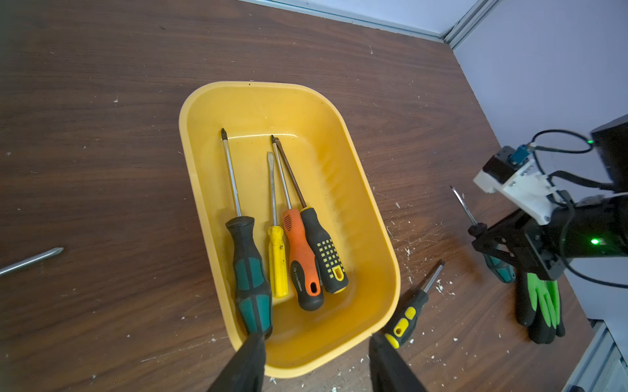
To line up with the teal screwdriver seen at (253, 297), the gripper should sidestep left.
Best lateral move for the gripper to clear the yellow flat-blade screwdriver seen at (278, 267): right.
